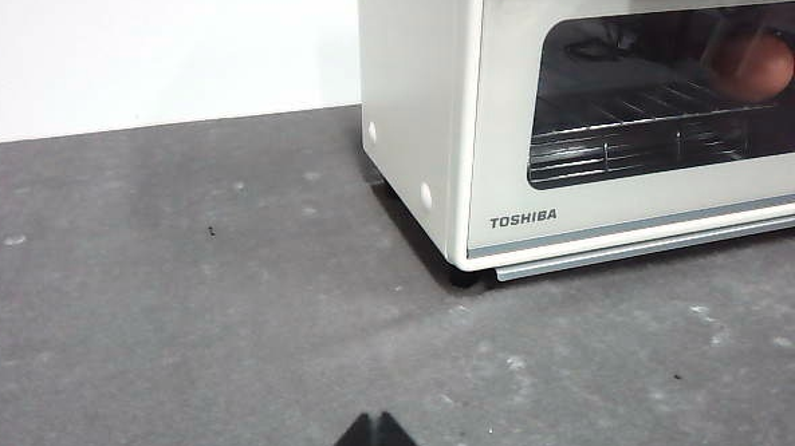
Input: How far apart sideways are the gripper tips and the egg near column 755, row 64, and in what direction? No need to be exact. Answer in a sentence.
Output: Measured left/right from the fingertips, the egg near column 755, row 64 sits 0.21 meters to the right.
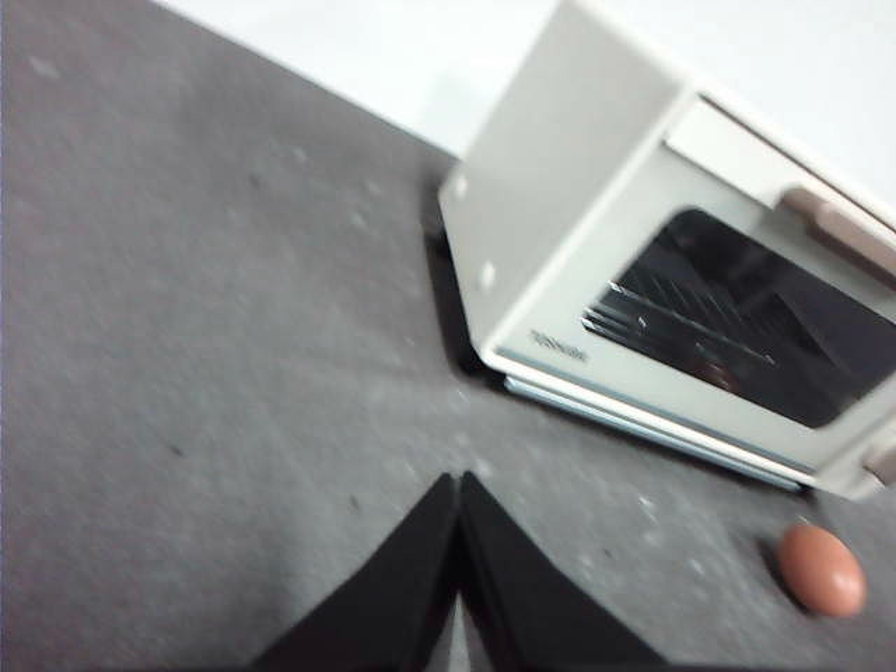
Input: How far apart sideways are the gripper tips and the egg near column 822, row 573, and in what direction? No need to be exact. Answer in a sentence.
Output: Measured left/right from the fingertips, the egg near column 822, row 573 sits 0.22 meters to the right.
